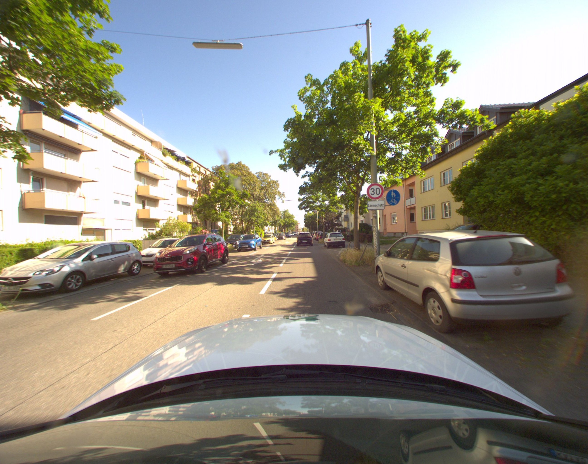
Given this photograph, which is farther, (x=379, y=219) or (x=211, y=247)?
(x=379, y=219)

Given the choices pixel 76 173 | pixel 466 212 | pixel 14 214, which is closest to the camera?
pixel 466 212

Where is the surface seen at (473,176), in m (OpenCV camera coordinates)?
(6.36, -1.94, 8.00)

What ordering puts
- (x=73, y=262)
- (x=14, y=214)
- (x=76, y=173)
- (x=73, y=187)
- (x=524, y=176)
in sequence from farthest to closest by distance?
(x=73, y=187), (x=76, y=173), (x=14, y=214), (x=73, y=262), (x=524, y=176)

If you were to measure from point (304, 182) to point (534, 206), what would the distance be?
10.1 metres

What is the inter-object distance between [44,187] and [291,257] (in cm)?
1980

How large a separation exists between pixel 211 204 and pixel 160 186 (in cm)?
1638

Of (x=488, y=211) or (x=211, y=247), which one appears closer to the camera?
(x=488, y=211)

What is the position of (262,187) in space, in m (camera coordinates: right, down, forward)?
(-7.40, -8.87, 45.46)

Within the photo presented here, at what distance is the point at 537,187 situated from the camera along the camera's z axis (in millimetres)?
5020

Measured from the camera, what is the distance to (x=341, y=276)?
753 centimetres

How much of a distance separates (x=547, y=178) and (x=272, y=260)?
10.1 meters

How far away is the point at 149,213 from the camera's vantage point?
25589 mm

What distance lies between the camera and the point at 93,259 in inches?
293

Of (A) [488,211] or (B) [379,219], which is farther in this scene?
(B) [379,219]

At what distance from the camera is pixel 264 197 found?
1632 inches

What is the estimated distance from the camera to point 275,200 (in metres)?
43.7

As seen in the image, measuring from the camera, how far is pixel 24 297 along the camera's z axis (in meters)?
5.99

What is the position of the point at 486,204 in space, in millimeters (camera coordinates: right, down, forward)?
(5482, -760, 6394)

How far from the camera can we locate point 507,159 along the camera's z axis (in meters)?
6.79

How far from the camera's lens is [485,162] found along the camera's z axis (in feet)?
25.1

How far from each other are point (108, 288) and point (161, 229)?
22.8 metres

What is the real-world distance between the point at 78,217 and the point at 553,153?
28.9 meters
